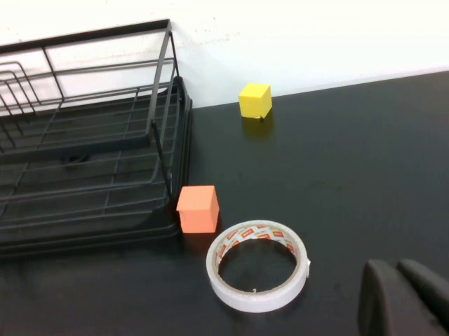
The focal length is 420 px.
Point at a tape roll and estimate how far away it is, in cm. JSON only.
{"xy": [273, 299], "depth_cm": 37.9}
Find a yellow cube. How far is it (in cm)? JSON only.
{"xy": [255, 98], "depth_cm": 61.0}
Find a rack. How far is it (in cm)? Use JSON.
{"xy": [85, 180], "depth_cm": 54.9}
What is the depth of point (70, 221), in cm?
47.6
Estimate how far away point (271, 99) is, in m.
0.66
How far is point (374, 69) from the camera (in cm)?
67.3
